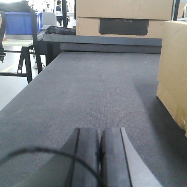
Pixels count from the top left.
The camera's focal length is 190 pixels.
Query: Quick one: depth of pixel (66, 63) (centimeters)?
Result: 81.1 centimeters.
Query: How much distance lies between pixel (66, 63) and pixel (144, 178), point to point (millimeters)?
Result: 769 millimeters.
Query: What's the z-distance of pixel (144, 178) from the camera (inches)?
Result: 2.8 inches.
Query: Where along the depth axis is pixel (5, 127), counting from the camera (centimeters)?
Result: 38.5 centimeters.
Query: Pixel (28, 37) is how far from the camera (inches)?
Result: 56.4 inches.
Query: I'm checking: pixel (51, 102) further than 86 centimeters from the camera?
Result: Nope.
